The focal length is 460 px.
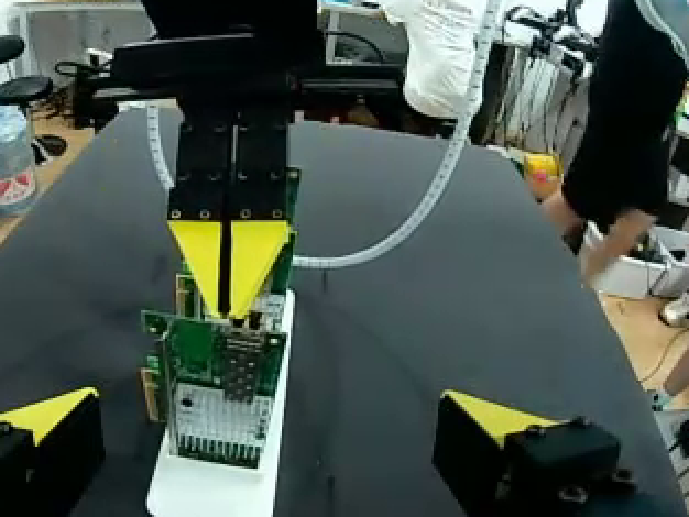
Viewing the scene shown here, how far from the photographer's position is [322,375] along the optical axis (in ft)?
1.200

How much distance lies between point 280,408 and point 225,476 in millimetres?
71

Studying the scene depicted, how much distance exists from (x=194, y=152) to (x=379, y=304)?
0.296 m

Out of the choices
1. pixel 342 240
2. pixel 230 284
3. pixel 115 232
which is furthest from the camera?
pixel 342 240

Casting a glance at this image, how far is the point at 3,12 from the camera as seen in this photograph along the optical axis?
1.778 metres

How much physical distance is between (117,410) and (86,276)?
0.520ft

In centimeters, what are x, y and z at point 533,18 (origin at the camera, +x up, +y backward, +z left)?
(124.9, -211.5, -107.4)

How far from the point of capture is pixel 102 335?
34.5 cm

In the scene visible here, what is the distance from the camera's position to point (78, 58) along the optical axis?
102.24 inches

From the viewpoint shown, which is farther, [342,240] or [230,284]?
[342,240]

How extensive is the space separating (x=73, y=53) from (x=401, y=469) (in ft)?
10.844

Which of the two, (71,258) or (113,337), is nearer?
(113,337)

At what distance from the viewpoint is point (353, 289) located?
1.490 feet

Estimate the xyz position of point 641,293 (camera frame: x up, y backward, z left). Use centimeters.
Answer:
(-18.2, -182.1, -138.4)

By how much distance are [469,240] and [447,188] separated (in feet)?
0.420

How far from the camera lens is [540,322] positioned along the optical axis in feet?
1.518

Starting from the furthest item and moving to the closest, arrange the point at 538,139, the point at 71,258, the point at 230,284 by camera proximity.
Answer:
1. the point at 538,139
2. the point at 71,258
3. the point at 230,284

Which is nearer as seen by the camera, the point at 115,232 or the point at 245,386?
the point at 245,386

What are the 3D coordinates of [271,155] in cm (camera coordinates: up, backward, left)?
(4.1, -17.7, 2.8)

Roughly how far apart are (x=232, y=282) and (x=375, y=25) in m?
2.797

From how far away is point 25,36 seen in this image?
1997 mm

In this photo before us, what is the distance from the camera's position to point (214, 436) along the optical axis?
23.6 centimetres

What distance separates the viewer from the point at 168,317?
0.613 ft
